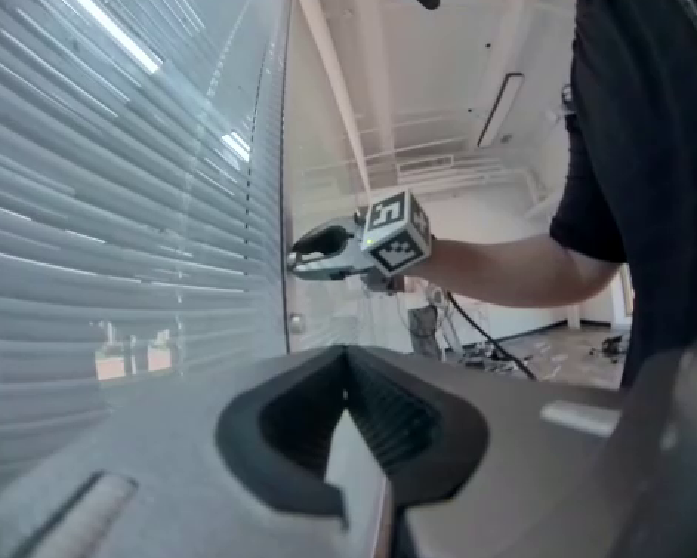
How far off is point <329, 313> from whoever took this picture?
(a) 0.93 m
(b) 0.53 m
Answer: b
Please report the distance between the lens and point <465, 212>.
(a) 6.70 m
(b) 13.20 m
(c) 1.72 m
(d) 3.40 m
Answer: d
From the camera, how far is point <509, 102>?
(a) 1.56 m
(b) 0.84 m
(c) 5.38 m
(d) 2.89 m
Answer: a
